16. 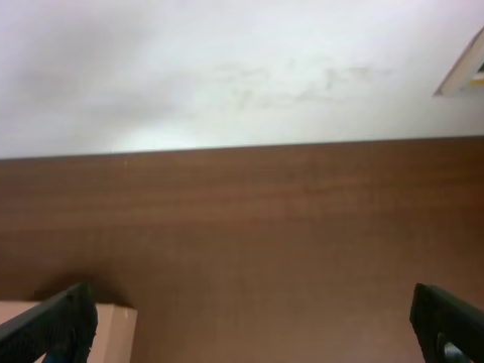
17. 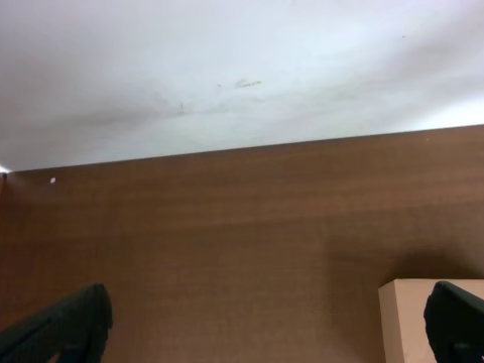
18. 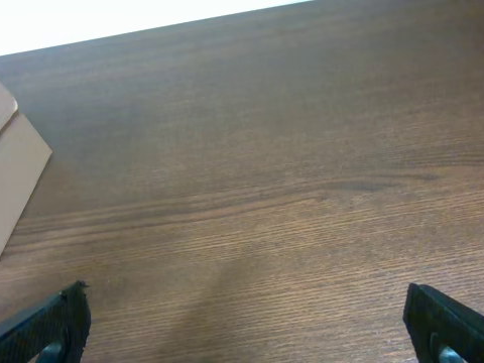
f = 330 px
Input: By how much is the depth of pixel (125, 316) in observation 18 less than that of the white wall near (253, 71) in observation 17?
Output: 22.8 centimeters
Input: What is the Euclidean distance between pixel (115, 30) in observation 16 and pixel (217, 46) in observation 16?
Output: about 12.6 centimeters
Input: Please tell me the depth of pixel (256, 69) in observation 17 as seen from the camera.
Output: about 45.3 centimeters
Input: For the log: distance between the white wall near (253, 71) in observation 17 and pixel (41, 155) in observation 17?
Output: about 45.6 centimeters
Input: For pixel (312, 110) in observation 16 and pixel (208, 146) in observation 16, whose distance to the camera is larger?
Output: pixel (208, 146) in observation 16
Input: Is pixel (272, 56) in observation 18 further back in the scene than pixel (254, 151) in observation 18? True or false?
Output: true
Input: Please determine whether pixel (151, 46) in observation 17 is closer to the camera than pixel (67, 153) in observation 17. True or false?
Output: true
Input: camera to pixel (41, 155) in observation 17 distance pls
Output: about 65.7 centimeters
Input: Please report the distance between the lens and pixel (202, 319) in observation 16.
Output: about 50.7 centimeters
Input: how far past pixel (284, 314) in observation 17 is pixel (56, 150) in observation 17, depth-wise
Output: about 14.5 centimeters
